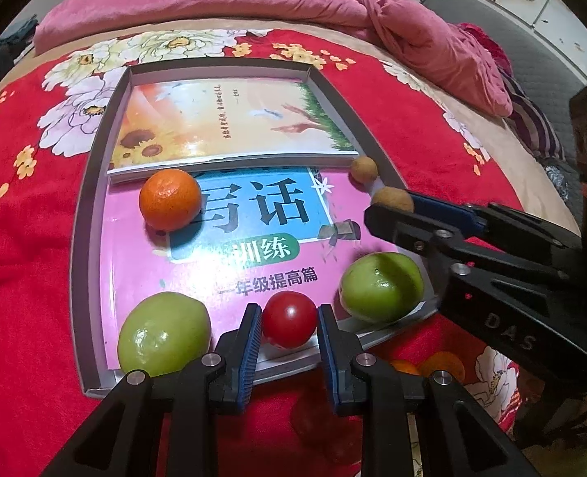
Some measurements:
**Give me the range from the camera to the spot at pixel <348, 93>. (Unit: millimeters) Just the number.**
285

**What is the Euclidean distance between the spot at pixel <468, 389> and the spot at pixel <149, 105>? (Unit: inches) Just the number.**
14.9

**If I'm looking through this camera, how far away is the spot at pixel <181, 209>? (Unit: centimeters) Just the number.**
13.3

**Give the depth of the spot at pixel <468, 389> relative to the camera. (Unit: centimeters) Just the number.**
14.2

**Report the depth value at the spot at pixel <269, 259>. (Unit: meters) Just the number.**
0.156

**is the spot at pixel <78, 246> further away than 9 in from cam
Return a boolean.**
false

